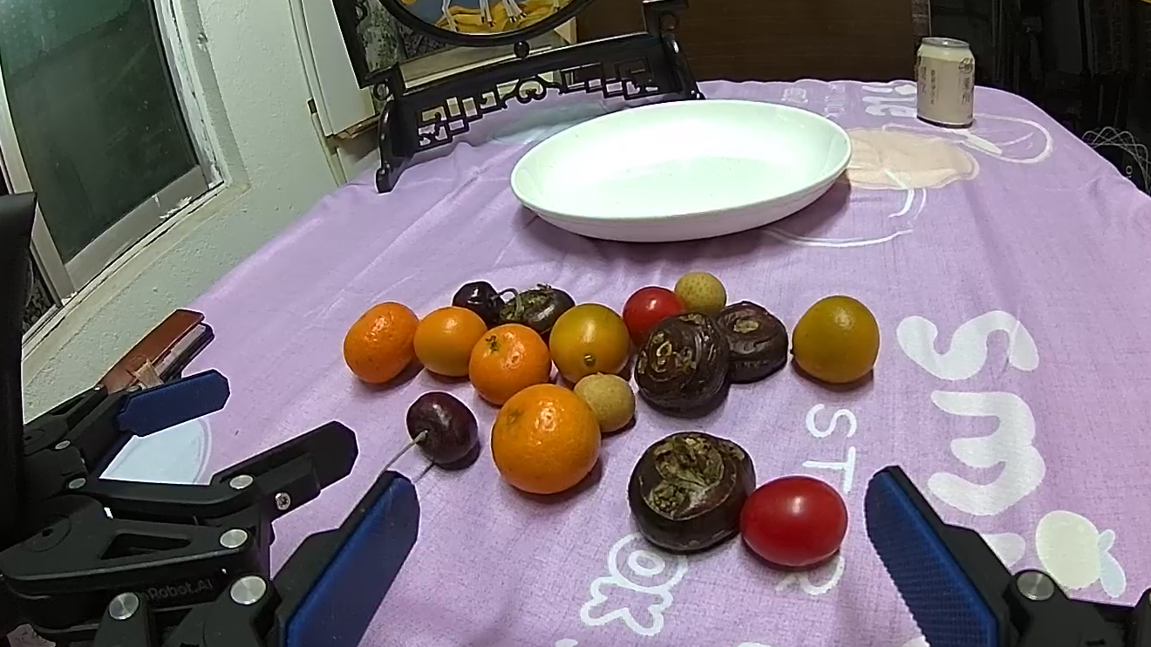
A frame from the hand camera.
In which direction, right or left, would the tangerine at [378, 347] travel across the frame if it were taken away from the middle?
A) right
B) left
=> B)
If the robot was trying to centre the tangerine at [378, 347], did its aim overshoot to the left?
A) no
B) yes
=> A)
